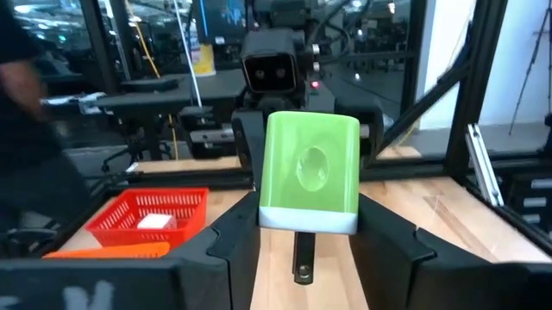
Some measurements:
nearest to cam (the point at (194, 185)|the point at (177, 238)): point at (177, 238)
the point at (265, 66) depth (from camera) (centimetres): 23.6
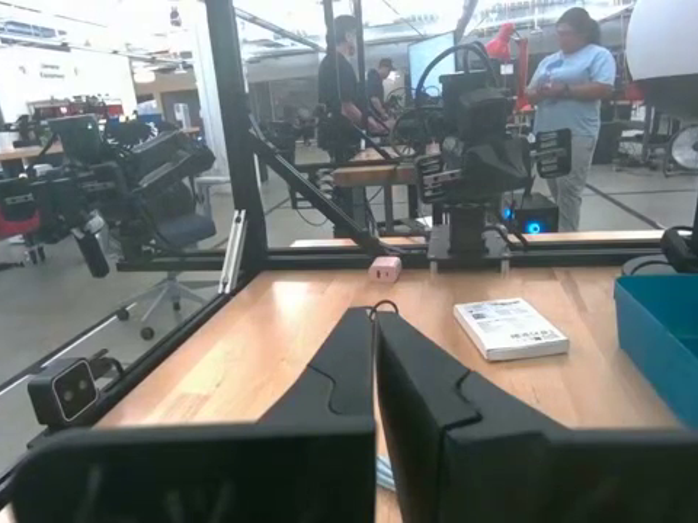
nearest to cam (the point at (623, 237)|the point at (38, 35)): point at (623, 237)
the point at (144, 225) depth (from camera) (centimetres): 86.8
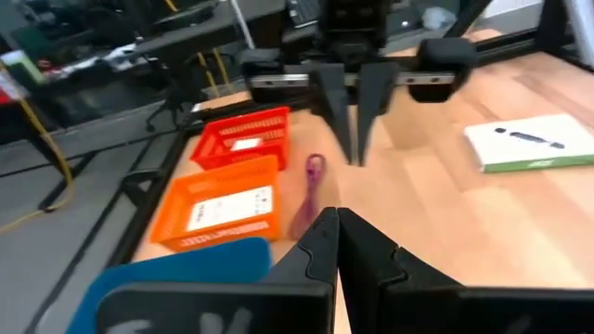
nearest to cam (the point at (420, 25)|the point at (385, 96)): point at (385, 96)
the point at (67, 129) depth (from camera) (centimetres): 337.9
